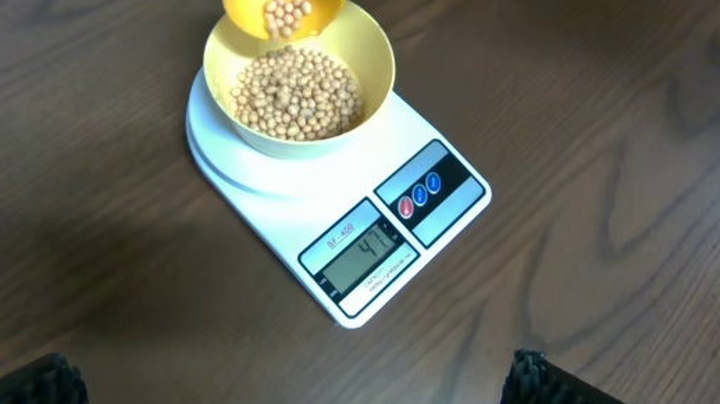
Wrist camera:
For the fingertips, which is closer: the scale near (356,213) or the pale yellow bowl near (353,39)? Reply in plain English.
The scale is nearer.
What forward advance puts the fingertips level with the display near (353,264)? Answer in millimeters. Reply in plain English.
Roughly 188 millimeters ahead of the tips.
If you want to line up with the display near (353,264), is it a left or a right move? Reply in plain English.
Looks like right.
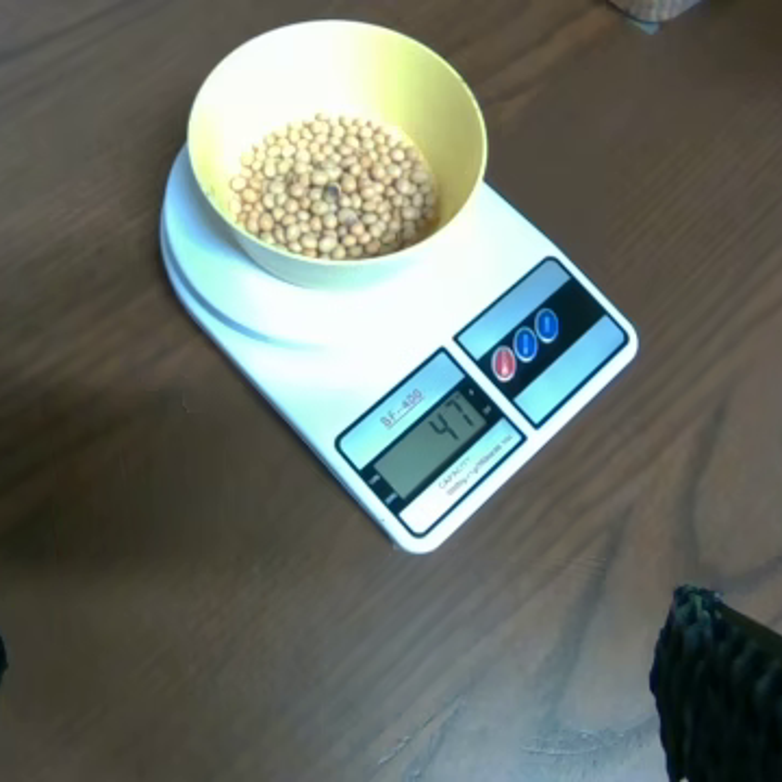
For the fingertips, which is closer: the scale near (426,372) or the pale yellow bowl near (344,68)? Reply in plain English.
The scale is nearer.
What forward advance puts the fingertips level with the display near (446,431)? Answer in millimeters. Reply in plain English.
Roughly 196 millimeters ahead of the tips.
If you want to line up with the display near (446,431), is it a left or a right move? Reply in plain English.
Looks like right.
